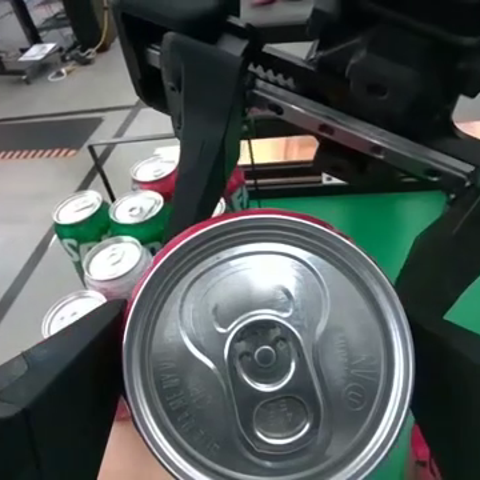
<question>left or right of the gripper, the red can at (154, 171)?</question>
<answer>I'd say left.</answer>
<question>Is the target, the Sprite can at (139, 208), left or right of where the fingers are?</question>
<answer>Left for the Sprite can at (139, 208).</answer>
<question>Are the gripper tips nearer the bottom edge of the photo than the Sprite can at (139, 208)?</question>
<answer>Yes.</answer>
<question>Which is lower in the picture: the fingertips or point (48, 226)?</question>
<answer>In the picture, the fingertips appear lower than point (48, 226).</answer>
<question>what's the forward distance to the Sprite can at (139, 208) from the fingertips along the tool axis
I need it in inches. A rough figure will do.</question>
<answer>13 inches in the pointing direction.</answer>
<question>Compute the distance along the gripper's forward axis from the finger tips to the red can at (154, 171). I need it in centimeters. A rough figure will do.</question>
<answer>About 38 centimeters along the axis.</answer>
